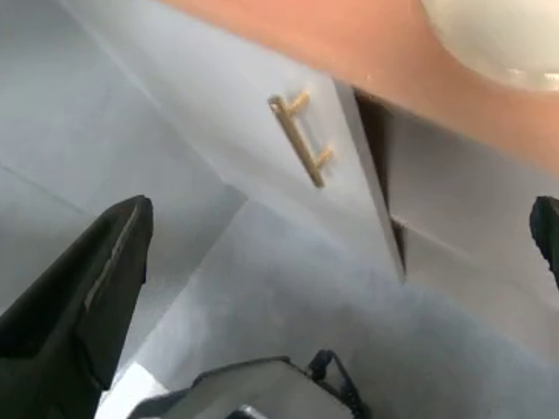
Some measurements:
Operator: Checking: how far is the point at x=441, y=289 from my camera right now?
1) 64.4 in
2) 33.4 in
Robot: 2
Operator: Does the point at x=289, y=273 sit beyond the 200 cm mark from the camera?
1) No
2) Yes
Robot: 1
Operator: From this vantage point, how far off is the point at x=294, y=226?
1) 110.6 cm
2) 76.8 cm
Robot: 1
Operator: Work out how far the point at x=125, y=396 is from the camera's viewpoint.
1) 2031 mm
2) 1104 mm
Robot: 2
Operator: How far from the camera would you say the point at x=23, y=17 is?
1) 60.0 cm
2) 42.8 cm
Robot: 1
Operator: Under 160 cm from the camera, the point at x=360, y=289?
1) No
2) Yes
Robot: 2
